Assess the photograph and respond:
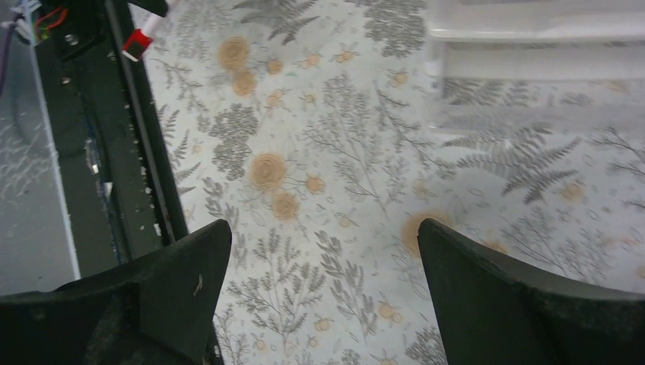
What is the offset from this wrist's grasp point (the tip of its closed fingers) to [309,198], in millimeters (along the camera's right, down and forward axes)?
(-15, -6, 181)

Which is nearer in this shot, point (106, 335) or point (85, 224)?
point (106, 335)

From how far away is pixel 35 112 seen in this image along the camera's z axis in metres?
0.442

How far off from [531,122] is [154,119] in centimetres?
40.2

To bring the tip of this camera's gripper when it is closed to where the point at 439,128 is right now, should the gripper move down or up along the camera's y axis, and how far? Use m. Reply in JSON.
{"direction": "up", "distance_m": 0.072}

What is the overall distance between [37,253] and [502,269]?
20.74 inches

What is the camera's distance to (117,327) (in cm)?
7.0

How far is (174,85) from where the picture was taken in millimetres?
391

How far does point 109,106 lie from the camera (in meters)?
0.411

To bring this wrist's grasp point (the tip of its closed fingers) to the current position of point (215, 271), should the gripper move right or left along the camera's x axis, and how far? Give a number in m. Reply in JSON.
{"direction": "left", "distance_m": 0.043}

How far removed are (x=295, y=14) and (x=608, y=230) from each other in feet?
1.171

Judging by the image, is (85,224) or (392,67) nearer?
(392,67)

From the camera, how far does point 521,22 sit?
22.6 cm

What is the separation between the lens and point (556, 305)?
60 millimetres

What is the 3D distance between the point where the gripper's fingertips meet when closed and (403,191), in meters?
0.174

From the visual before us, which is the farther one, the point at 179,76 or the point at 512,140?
the point at 179,76

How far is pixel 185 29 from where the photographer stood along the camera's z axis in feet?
1.302

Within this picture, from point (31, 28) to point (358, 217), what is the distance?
53.8 centimetres

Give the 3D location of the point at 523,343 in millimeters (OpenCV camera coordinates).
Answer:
(43, 34, 70)

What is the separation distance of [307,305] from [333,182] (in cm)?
12.2

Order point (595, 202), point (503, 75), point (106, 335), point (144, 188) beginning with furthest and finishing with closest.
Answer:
point (144, 188), point (503, 75), point (595, 202), point (106, 335)

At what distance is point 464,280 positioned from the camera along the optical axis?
10.1 centimetres

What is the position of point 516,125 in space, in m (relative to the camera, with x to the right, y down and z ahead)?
(0.169, -0.053, 0.288)

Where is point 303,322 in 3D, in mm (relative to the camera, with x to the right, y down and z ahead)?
(-22, 132, 317)

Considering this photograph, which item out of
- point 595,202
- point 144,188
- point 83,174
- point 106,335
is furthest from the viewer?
point 83,174

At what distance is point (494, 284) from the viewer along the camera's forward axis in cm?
8.2

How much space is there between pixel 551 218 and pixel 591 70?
0.434ft
